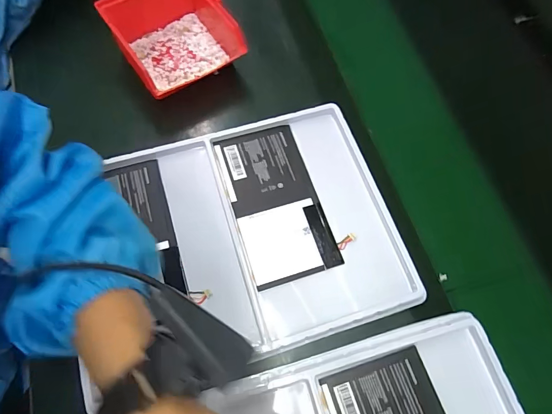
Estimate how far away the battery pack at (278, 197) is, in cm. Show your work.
Edges: (255, 131), (302, 277)
True size ≈ 16.5 cm
Apparent size = sqrt((302 - 255)^2 + (277 - 131)^2) = 153 px
Focal length ≈ 360 px
Distance = focal length * true size / apparent size = 360 * 16.5 / 153 = 38.8 cm
